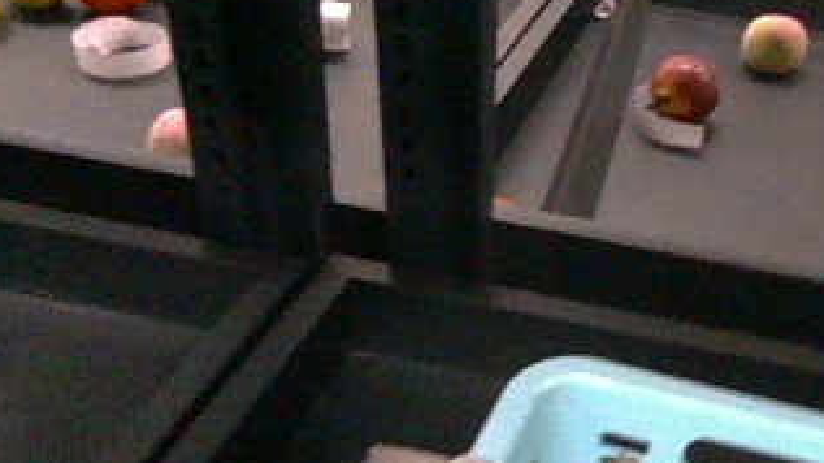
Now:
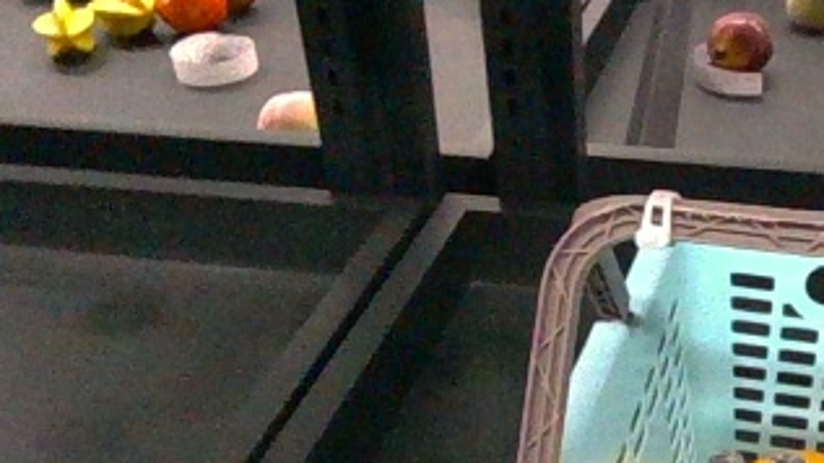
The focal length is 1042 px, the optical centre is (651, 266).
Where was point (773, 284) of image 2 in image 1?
[648, 448]
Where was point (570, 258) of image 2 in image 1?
out of view
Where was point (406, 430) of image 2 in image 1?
out of view
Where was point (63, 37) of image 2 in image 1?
out of view
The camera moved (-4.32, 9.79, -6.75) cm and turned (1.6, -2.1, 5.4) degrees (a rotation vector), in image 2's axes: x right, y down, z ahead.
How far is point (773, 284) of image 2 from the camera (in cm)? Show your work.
Same point in image 1: (648, 448)
Lens distortion: small
Without the rotation = (648, 448) rotated by (-1.6, 2.1, -5.4) degrees = (705, 476)
Parallax in y = 476 - 284 = 192 px
Pixels from centre = 476 - 266 = 210 px
Depth = (focal length * move down - pixels from centre * move ahead) / parallax = (1042 * 9.79 - 210 * (-6.75)) / 192 = (10201.18 - (-1417.5)) / 192 = 11618.68 / 192 = 60.5 cm
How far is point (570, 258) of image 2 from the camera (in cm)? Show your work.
Same point in image 1: out of view, so can't triangulate
Estimated depth: about 37.8 cm
